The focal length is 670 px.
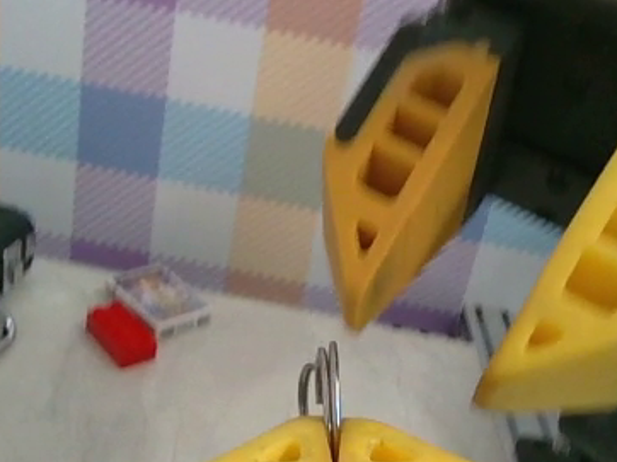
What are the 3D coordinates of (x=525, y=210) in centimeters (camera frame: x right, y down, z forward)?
(6.1, -0.6, 18.7)

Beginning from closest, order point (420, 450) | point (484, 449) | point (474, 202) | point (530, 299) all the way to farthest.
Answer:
point (420, 450)
point (530, 299)
point (474, 202)
point (484, 449)

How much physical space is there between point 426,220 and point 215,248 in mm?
608

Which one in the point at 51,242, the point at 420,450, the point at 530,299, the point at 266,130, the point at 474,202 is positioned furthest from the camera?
the point at 51,242

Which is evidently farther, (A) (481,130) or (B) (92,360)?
(B) (92,360)

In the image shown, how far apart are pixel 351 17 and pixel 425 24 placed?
1.668 ft

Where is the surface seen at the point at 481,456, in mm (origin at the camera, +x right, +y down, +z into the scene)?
(135, 175, 523)

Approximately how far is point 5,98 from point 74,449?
1.316ft

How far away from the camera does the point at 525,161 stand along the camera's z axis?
181 millimetres

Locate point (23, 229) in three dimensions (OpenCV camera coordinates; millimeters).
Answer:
(-250, -2, 594)

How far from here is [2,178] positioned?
2.389ft

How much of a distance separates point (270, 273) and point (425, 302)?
175 millimetres

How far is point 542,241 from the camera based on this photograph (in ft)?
2.319

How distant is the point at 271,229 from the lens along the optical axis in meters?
0.727

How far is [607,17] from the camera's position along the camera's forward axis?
145 mm

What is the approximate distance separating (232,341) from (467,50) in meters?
0.483

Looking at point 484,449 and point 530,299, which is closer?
point 530,299

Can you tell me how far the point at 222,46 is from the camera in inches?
25.85

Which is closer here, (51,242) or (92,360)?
(92,360)

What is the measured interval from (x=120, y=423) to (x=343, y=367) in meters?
0.198

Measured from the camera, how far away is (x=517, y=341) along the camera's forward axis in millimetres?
122

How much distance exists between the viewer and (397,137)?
148 mm

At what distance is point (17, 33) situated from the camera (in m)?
0.666
